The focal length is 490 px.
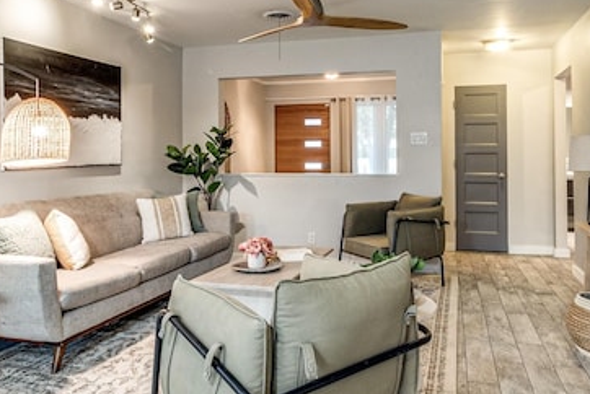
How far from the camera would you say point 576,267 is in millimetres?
4757

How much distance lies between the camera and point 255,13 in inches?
172

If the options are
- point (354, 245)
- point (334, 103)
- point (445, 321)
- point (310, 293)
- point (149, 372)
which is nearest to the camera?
point (310, 293)

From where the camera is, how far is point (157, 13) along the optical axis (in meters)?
4.40

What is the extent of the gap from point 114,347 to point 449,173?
176 inches

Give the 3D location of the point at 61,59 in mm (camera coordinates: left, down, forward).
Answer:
(1905, -1136, 4018)

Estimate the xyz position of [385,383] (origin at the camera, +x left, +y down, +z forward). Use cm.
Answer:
(-33, 67, 179)

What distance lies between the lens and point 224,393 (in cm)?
154

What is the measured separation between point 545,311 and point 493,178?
8.27 feet

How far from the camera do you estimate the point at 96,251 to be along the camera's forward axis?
3958mm

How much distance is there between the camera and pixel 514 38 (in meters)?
5.17

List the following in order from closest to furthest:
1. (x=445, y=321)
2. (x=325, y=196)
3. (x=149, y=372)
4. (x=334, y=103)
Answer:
(x=149, y=372) → (x=445, y=321) → (x=325, y=196) → (x=334, y=103)

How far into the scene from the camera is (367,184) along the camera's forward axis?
539 cm

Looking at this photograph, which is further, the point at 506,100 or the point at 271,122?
the point at 271,122

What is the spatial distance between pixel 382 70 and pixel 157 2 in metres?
2.44

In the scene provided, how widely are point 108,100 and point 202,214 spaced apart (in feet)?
4.71

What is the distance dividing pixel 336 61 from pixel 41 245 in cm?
348

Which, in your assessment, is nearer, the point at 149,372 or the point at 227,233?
the point at 149,372

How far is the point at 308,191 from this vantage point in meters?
5.63

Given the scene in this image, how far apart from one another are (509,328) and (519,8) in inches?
107

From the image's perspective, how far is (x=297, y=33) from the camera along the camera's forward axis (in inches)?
199

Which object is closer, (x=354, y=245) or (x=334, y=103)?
(x=354, y=245)

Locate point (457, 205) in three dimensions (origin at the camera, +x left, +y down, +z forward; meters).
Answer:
(-2.08, 0.10, 6.16)
